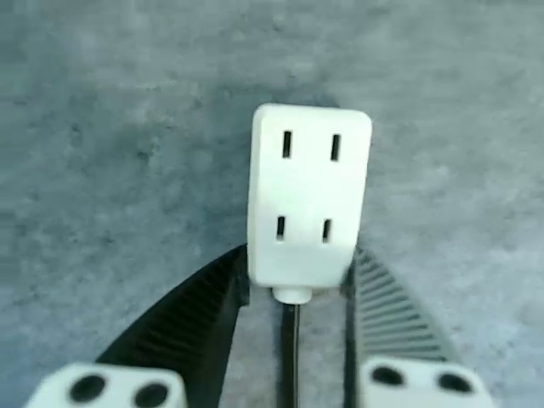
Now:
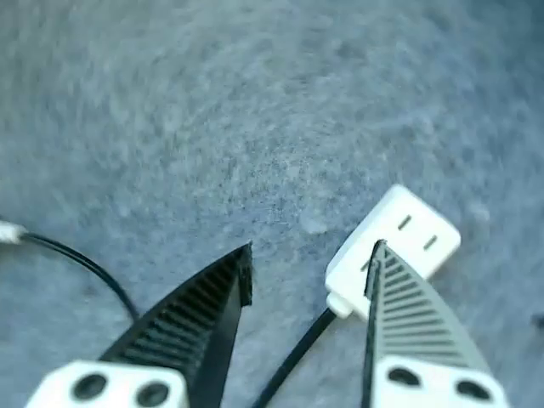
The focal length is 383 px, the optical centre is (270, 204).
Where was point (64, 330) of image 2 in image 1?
out of view
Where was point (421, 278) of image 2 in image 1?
on the gripper
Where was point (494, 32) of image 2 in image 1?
out of view
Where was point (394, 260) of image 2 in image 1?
on the gripper
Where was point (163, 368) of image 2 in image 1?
on the gripper
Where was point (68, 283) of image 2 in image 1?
out of view
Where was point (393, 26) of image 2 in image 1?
out of view
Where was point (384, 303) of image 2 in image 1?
on the gripper
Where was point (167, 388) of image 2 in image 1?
on the gripper
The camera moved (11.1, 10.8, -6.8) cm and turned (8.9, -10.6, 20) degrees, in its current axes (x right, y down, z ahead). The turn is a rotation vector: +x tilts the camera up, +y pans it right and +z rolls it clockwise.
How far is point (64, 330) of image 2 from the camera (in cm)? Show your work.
In image 1: out of view, so can't triangulate
Depth by eye ~ 20.3 cm
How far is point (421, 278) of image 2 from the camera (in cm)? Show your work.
In image 1: it moves with the camera, so can't triangulate
Depth by eye ~ 10.5 cm
